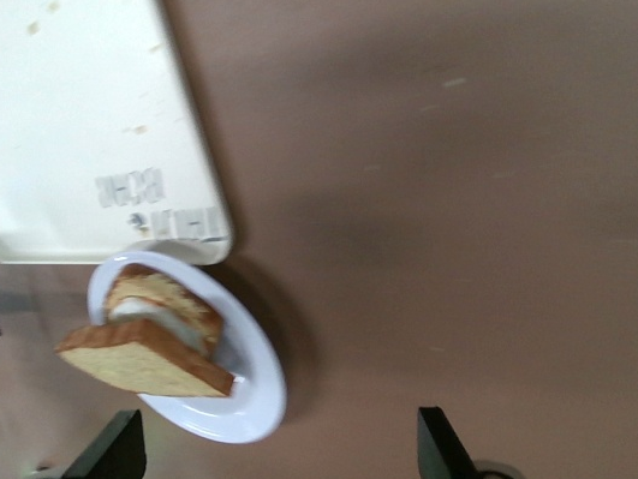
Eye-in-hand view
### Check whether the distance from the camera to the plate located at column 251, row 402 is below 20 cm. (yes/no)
No.

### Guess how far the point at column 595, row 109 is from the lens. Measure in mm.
239 mm.

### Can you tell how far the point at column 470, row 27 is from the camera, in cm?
24.7 cm.

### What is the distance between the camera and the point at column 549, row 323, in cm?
30.0 cm.

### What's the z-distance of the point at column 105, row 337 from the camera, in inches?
15.6 in.

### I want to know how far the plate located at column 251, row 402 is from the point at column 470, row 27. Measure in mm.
362 mm.

